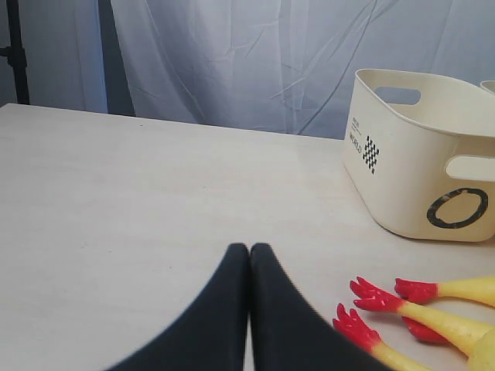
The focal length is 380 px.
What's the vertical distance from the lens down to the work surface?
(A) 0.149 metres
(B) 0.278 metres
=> (B)
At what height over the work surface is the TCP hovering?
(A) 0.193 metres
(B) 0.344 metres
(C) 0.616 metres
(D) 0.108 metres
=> (A)
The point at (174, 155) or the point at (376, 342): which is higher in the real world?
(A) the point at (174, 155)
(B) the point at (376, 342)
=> (B)
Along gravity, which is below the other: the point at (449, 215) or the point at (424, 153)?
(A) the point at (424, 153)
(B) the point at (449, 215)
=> (B)
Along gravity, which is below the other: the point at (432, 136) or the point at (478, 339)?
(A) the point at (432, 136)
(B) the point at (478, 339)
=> (B)
